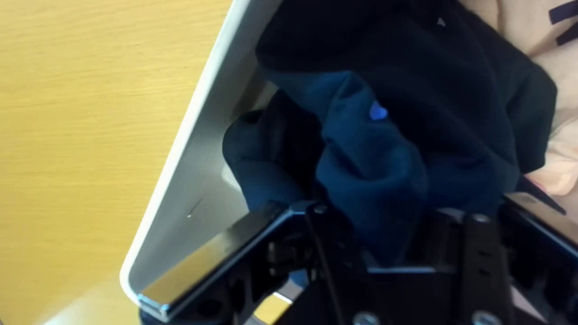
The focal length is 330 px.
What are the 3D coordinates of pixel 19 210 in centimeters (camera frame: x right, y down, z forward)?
(-38.9, 7.0, 47.9)

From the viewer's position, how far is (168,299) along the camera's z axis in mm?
83

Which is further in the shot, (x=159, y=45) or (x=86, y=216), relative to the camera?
(x=86, y=216)

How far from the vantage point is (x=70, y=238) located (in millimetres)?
480

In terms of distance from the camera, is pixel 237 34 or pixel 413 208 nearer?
pixel 413 208

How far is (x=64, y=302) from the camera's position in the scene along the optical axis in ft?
1.823

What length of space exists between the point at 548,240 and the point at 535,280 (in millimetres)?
16

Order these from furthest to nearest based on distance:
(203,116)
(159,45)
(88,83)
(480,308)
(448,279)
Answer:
(88,83), (159,45), (203,116), (448,279), (480,308)

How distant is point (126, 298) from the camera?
514 millimetres

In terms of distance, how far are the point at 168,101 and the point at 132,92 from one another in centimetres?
4.1

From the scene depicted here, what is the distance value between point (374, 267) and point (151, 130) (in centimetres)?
33.0

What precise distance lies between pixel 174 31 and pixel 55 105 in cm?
18.6

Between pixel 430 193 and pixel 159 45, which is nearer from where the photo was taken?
pixel 430 193

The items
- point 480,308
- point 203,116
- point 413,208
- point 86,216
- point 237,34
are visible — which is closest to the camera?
point 480,308

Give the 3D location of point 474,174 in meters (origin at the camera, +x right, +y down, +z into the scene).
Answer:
(0.077, 0.005, 0.137)

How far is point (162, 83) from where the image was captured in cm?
34.0

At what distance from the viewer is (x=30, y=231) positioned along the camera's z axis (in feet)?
1.627

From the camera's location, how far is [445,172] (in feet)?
0.452

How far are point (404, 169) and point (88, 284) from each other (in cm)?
56.8

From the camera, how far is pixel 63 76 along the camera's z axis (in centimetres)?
36.3

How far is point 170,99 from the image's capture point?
346 millimetres

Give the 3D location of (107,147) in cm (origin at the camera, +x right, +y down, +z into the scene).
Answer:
(-21.5, -1.7, 39.4)

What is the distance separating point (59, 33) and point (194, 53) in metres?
0.149
